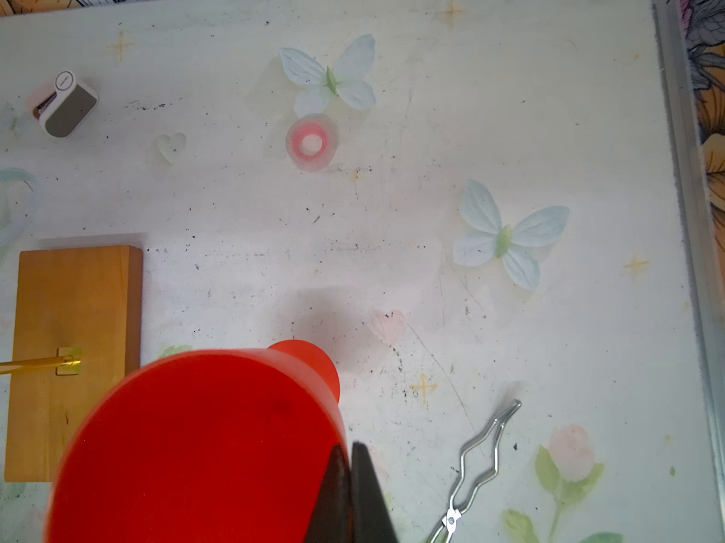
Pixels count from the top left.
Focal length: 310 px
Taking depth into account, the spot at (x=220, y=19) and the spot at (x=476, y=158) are 324mm apart.
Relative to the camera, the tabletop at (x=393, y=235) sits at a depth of 313mm.
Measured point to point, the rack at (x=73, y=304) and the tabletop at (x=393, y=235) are 327mm apart.
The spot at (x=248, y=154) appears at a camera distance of 330mm.
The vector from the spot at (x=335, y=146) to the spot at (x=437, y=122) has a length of 110mm.
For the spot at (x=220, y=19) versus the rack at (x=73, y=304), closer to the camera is the rack at (x=73, y=304).
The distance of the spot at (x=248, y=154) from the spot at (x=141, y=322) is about 200mm.
